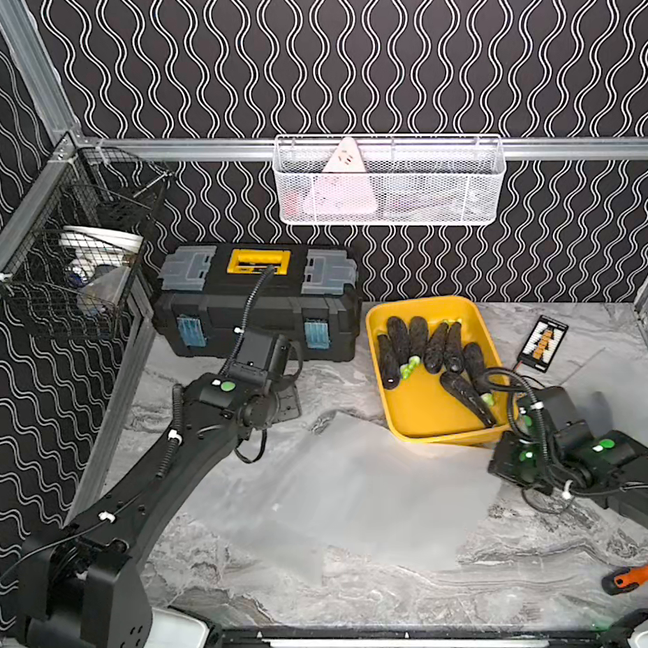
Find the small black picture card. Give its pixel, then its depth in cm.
(542, 345), 113.2 cm
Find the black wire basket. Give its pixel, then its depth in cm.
(71, 276), 86.1 cm
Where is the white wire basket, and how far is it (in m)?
(342, 179), 0.937 m
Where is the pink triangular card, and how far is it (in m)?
(344, 187), 0.880 m
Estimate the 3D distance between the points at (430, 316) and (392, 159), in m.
0.360
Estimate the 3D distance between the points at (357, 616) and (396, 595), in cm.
7.1
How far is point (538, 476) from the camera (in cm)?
70.4
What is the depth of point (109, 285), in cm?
82.4
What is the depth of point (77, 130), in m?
0.926
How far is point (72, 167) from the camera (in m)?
0.901
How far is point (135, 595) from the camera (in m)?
0.436
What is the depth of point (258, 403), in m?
0.606
